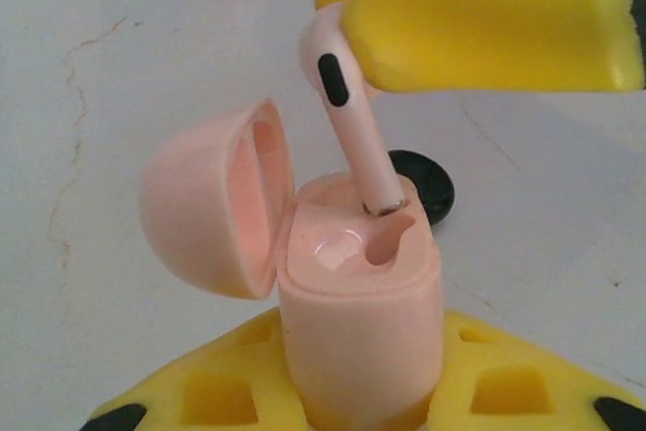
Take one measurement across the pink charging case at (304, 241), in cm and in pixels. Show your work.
Real size: about 4.5 cm
Opposite edges: (201, 128), (434, 385)
Apparent size = sqrt((434 - 201)^2 + (385 - 128)^2) = 347 px
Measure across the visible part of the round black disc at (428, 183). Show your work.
Real size: about 4.1 cm
Opposite edges: (408, 151), (447, 212)
Apparent size = sqrt((447 - 408)^2 + (212 - 151)^2) = 72 px
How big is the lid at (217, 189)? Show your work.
Real size: about 2.4 cm
Opposite edges: (196, 284), (234, 114)
Apparent size = sqrt((234 - 196)^2 + (284 - 114)^2) = 174 px
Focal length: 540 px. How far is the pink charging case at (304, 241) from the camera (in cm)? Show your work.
Depth = focal length * real size / apparent size = 540 * 4.5 / 347 = 7.0 cm
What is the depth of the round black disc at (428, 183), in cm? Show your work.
Depth = focal length * real size / apparent size = 540 * 4.1 / 72 = 30.8 cm
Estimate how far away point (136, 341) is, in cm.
19.7
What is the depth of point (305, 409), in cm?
6.5
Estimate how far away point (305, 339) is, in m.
0.062
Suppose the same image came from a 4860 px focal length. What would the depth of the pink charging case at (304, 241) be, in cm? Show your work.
Depth = focal length * real size / apparent size = 4860 * 4.5 / 347 = 63.0 cm
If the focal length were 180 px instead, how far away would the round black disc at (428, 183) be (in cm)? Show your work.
Depth = focal length * real size / apparent size = 180 * 4.1 / 72 = 10.2 cm
